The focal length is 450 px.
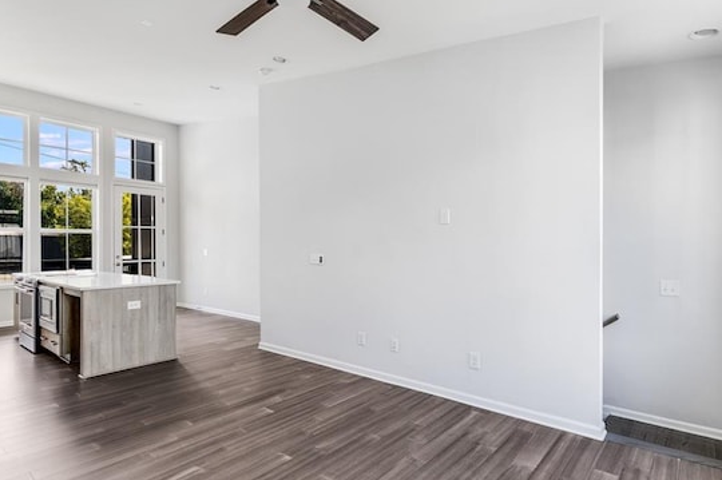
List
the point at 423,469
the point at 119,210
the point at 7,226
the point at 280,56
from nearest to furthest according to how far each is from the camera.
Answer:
1. the point at 423,469
2. the point at 280,56
3. the point at 7,226
4. the point at 119,210

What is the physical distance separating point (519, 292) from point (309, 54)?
2.79 m

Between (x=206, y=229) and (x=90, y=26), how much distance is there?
4.21 m

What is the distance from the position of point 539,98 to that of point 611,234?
5.36 ft

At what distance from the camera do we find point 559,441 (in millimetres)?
3007

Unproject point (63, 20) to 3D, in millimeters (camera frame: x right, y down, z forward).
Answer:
(-2424, -1783, 3677)

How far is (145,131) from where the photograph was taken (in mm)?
7406

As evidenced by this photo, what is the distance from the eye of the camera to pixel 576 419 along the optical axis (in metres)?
3.18

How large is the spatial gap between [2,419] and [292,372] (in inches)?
87.8

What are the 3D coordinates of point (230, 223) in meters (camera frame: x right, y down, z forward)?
(-2.11, -0.26, 7.23)

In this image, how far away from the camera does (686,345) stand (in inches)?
151

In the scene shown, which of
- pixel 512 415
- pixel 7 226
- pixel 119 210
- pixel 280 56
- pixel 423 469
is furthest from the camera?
pixel 119 210

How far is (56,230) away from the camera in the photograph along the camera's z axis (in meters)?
6.44

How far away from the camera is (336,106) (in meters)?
4.53

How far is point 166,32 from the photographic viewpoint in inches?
151

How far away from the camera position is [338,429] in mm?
3087

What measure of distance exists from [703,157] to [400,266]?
8.81 feet

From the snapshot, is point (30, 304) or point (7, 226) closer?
point (30, 304)

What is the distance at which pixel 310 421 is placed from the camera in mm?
3211

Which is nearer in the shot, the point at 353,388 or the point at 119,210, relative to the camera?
the point at 353,388

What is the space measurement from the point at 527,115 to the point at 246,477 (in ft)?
10.2

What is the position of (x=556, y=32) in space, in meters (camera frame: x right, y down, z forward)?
(1.43, -1.51, 3.31)

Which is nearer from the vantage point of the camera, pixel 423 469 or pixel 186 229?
pixel 423 469
